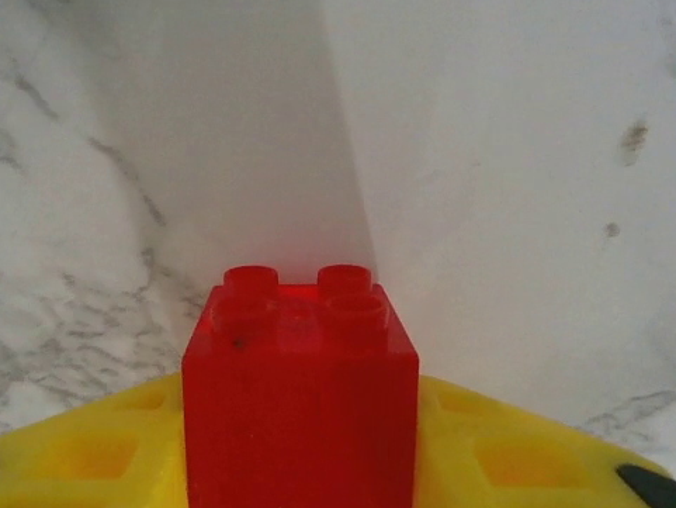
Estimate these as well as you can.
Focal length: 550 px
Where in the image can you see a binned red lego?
I can't spot any binned red lego.
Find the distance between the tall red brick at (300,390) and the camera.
74 mm
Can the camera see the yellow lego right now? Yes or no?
no
